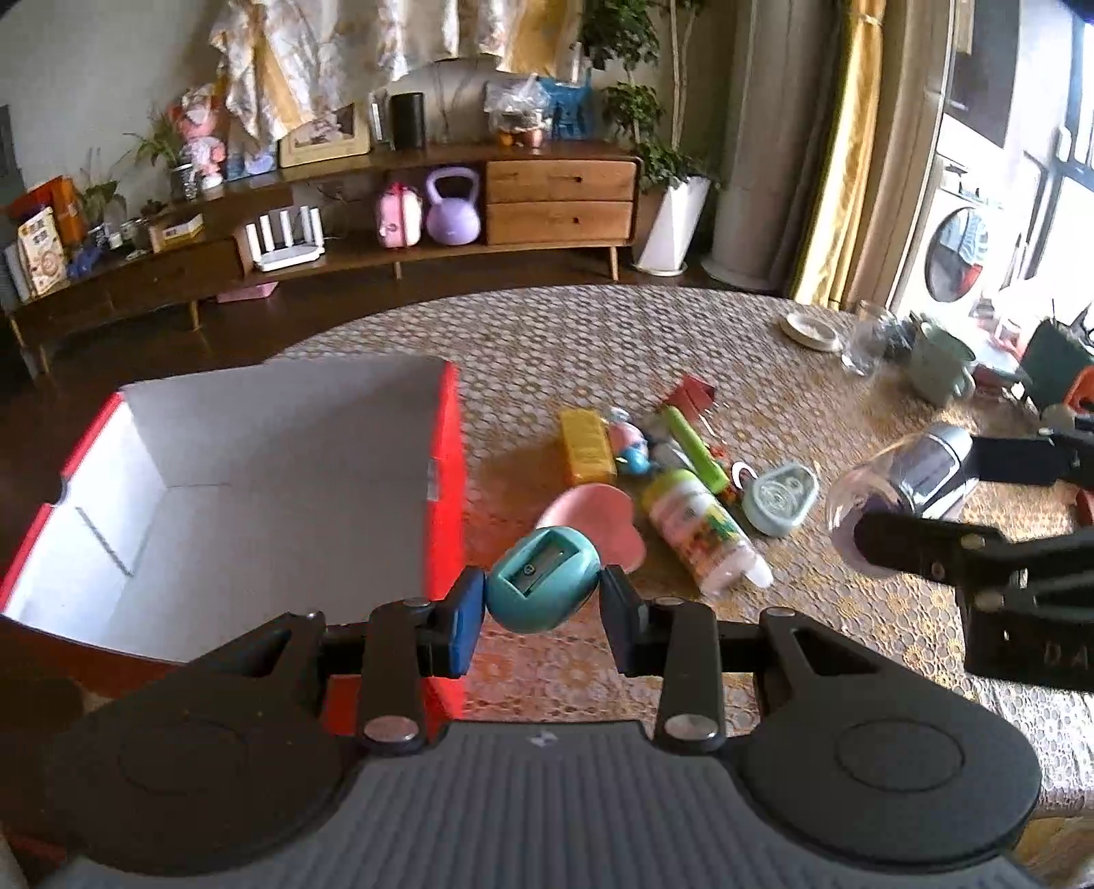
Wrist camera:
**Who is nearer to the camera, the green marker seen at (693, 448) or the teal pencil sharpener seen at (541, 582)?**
I'd say the teal pencil sharpener.

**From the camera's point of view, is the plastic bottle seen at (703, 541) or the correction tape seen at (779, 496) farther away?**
The correction tape, it's more distant.

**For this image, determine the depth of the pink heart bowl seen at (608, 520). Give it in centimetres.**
34.5 cm or so.

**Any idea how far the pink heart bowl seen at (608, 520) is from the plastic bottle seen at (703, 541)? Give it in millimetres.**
I get 69 mm.

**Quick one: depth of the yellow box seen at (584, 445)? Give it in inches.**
Roughly 14.8 in from the viewpoint.

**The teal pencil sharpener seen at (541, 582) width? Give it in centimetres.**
Around 3.6 cm across.

